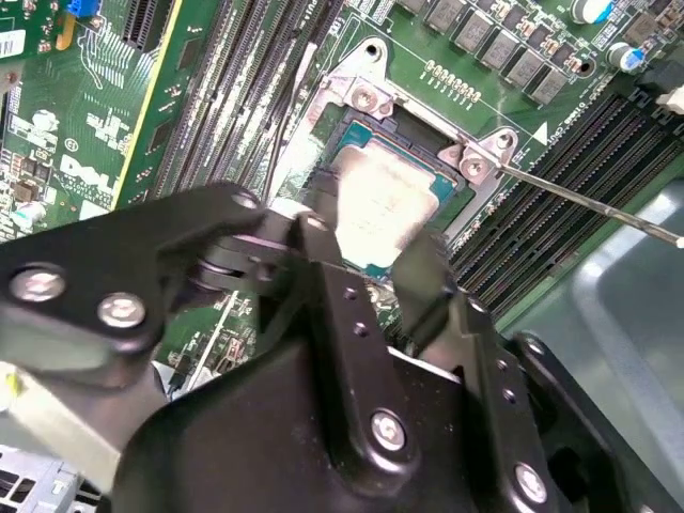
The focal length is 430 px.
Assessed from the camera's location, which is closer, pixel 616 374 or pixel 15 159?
pixel 616 374

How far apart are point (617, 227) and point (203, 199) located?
15.8 centimetres

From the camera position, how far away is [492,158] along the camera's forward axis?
0.491ft

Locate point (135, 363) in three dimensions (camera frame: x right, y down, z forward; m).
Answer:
(-0.030, 0.016, 0.062)

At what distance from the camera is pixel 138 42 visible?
13.1cm

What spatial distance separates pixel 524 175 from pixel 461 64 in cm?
4.2

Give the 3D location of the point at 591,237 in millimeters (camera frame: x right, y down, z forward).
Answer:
(102, -7, 170)

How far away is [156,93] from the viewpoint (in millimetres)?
121

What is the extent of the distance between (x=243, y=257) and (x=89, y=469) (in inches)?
2.02

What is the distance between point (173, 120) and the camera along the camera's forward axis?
0.481 feet

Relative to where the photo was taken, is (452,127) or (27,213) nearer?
(452,127)

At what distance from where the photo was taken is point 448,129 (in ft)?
0.47

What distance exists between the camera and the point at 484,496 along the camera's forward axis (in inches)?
2.59

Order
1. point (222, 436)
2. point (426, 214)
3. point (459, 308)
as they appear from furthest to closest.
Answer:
point (426, 214), point (459, 308), point (222, 436)

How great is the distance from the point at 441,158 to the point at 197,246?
0.10 meters

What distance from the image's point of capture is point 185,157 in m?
0.16

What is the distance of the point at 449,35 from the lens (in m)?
0.13

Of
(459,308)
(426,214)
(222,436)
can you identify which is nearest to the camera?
(222,436)

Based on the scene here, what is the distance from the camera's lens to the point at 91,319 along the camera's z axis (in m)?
0.06

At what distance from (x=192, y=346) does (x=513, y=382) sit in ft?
0.58

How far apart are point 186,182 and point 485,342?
12.5 centimetres

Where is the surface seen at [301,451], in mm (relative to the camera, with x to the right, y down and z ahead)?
(-5, 28, 60)

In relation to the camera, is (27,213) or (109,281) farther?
(27,213)
